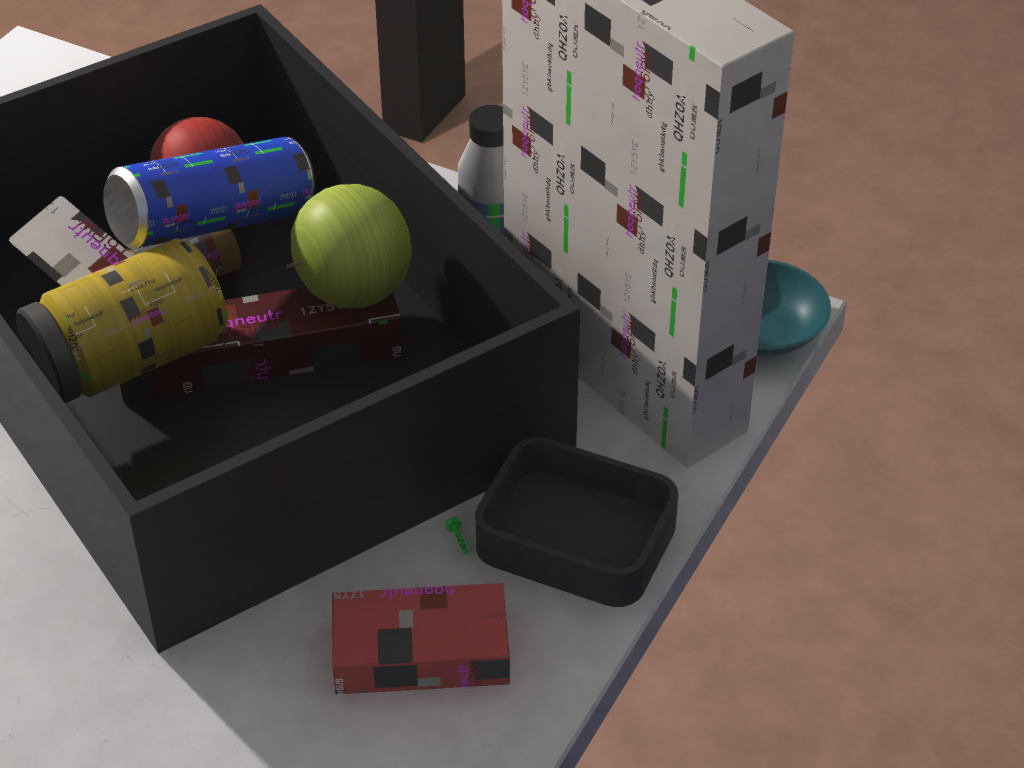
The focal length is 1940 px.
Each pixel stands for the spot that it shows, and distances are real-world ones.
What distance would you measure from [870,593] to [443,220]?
1190 millimetres

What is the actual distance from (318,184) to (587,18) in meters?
0.384

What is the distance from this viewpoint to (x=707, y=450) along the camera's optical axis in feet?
4.071

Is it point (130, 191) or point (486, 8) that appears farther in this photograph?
point (486, 8)

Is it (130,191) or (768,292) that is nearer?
(130,191)

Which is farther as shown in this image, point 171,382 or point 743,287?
point 171,382

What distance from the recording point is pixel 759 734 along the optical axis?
2.156 meters

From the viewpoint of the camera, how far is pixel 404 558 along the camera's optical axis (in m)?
1.185

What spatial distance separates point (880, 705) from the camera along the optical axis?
218.4 cm

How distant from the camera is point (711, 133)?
105.6cm

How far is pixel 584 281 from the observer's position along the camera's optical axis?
1.235 m

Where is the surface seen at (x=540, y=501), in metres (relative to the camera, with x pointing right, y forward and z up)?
(0.018, 1.214, -0.074)

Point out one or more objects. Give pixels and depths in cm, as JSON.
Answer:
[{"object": "box", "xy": [277, 343], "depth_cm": 127.4}]

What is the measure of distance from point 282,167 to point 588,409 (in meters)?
0.258

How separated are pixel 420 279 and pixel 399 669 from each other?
13.25 inches

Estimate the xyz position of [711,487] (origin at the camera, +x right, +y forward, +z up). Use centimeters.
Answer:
(12.6, 122.7, -6.6)

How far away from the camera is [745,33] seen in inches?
41.09

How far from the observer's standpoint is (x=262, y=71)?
143.5 centimetres
